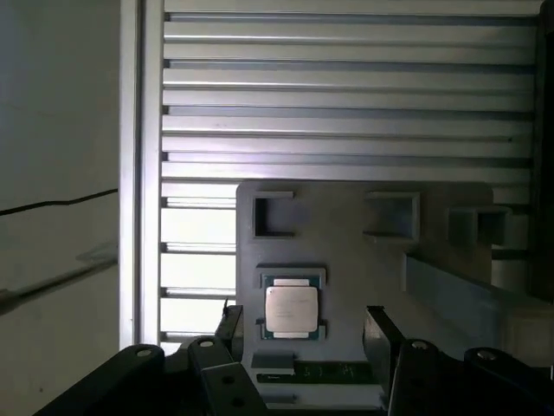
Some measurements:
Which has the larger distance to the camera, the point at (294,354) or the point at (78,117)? the point at (78,117)
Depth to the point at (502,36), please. 0.287 m
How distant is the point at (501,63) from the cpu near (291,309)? 0.273 m
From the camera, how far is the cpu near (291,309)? 0.277 m
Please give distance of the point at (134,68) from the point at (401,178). 0.247 m
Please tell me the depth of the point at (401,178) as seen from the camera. 0.292 m
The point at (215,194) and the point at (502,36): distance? 0.279 m
